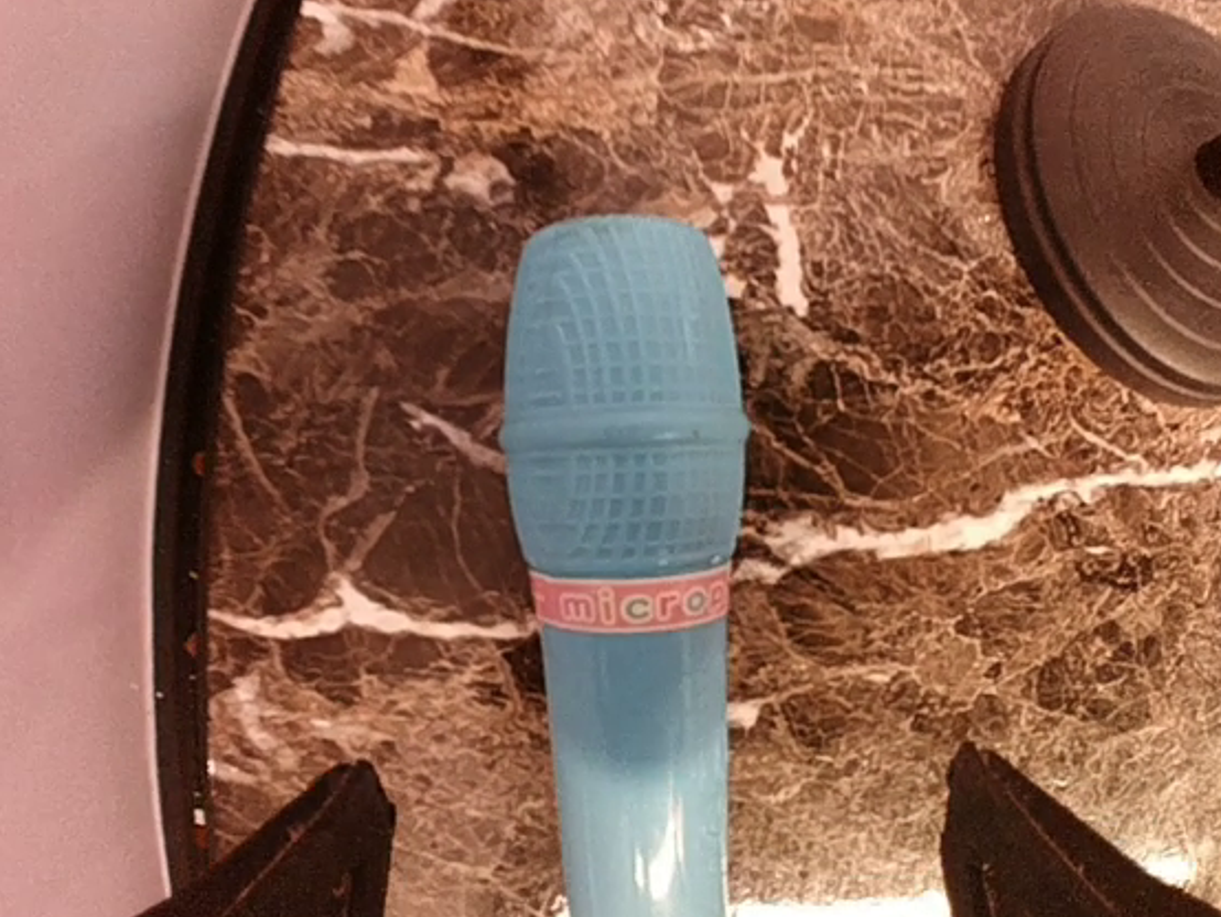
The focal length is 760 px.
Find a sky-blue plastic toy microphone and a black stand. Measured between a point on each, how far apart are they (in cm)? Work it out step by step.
Sky-blue plastic toy microphone: pixel (627, 424), depth ≈ 12.1 cm
Black stand: pixel (1169, 243), depth ≈ 14.5 cm
Gap across the image ≈ 13.1 cm
Depth gap = 14.5 - 12.1 = 2.4 cm
Straight-line distance = sqrt(gap across the image^2 + depth gap^2) = sqrt(13.1^2 + 2.4^2) = 13.3 cm
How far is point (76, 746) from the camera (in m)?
0.155
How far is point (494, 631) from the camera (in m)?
0.158
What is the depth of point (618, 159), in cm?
16.9
